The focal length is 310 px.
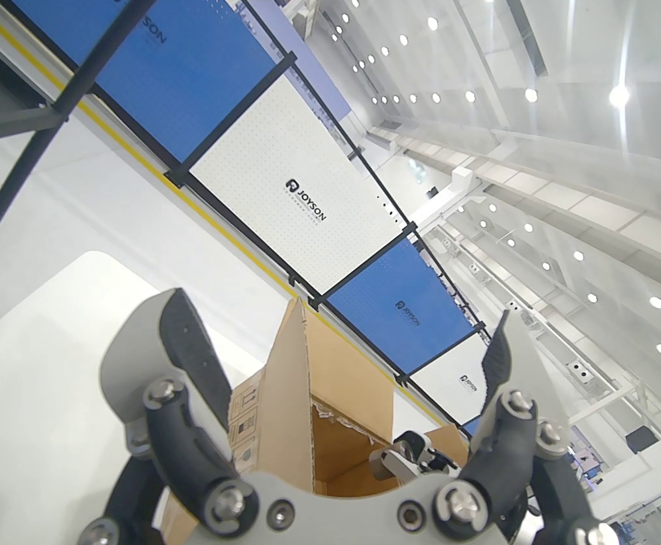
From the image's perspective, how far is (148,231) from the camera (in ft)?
5.677

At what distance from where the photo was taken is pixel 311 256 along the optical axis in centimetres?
263.7

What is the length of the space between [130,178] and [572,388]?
7.356m

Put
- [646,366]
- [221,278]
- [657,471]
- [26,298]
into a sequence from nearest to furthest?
[26,298] → [221,278] → [657,471] → [646,366]

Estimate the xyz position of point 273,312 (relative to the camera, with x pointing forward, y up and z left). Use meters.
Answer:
(2.249, -0.289, 0.408)

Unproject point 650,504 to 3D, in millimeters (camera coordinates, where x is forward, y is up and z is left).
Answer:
(3756, -3522, -4887)

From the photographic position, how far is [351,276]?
2.772 metres

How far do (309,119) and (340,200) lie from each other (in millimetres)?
595

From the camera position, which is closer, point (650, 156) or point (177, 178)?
point (177, 178)

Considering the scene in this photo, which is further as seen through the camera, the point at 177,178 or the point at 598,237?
the point at 598,237

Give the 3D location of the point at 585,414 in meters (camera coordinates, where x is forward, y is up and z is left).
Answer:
(4.910, -2.511, -4.508)

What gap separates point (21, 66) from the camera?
1707 millimetres

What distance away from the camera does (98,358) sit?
0.401 meters

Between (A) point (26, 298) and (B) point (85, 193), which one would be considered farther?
(B) point (85, 193)

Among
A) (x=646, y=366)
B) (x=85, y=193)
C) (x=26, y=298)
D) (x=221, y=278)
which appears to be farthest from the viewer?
(x=646, y=366)

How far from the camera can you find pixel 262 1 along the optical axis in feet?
15.161

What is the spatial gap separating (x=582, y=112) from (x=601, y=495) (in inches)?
241.87

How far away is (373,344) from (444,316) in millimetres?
780

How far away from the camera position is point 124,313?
48.1cm

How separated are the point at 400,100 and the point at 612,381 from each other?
7702mm

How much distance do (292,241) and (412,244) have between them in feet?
3.362

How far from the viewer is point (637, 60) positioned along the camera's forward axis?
364.7cm

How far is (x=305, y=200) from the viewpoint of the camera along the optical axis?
7.923ft
